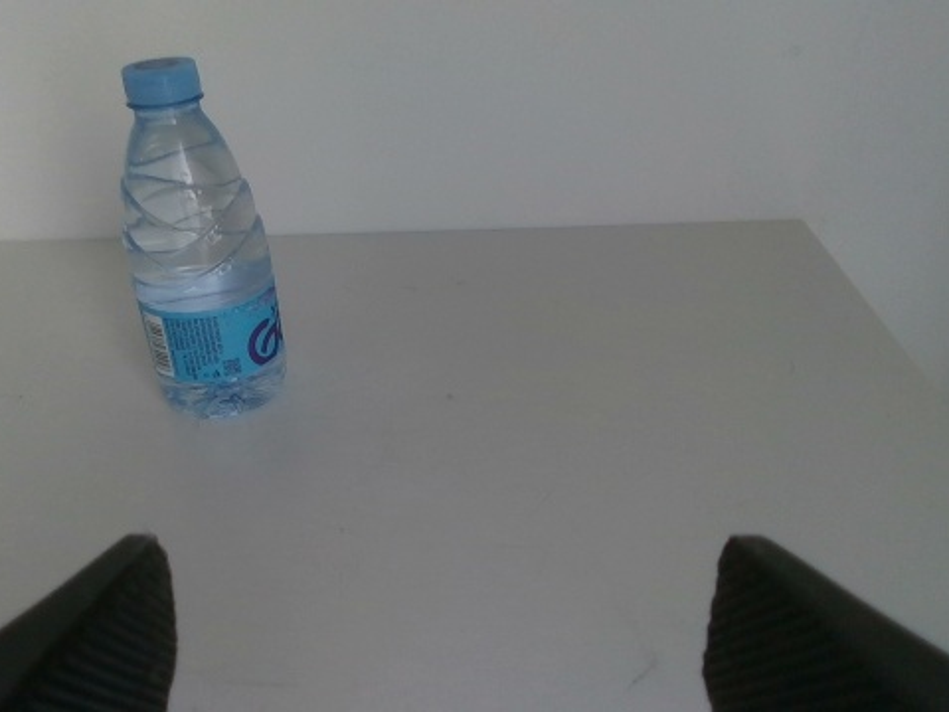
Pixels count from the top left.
Q1. Gripper needs clearance from the blue cap at pixel 163,80. Right or left?
A1. Right

Q2. From the camera's viewpoint, is the bottle to the left of the gripper?
A2. Yes

Q3. Relative to where the bottle is in the frame, is the blue cap at pixel 163,80 up or down?
A3. Up

